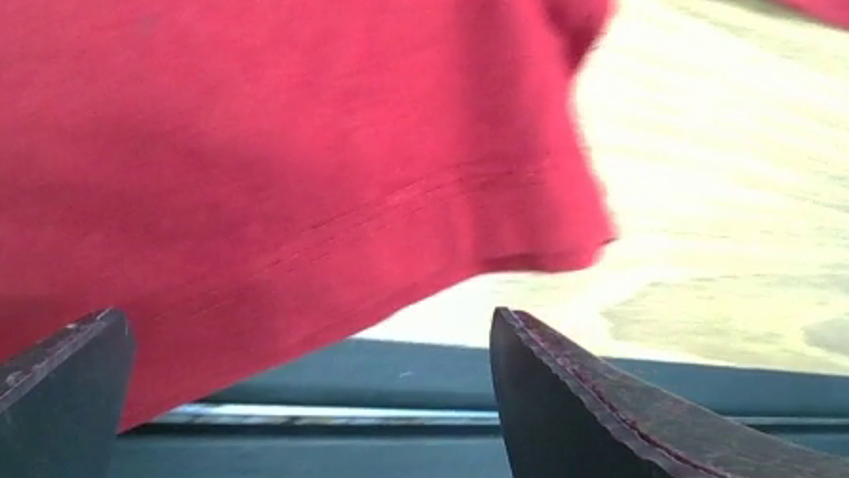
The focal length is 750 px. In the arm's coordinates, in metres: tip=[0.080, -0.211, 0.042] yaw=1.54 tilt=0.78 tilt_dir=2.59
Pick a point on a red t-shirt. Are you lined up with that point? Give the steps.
Red t-shirt: pixel (208, 56)
Where the gripper would land if it went straight down: (252, 286)
Error right in the picture: about -0.009 m
Error up in the picture: about 0.053 m
Picture right, in the arm's axes = (cos(yaw), sin(yaw)) = (cos(1.54), sin(1.54)) = (0.031, 1.000)
Picture up, in the arm's axes = (-sin(yaw), cos(yaw)) = (-1.000, 0.031)
Move = error right * picture right + error up * picture up = -0.009 * (0.031, 1.000) + 0.053 * (-1.000, 0.031) = (-0.053, -0.007) m
Goal = tip + move = (0.080, -0.211) + (-0.053, -0.007) = (0.027, -0.218) m
Length of the move = sqrt((-0.053)^2 + (-0.007)^2) = 0.053 m
Lined up (within 0.02 m)? 0.053 >= 0.02, so no
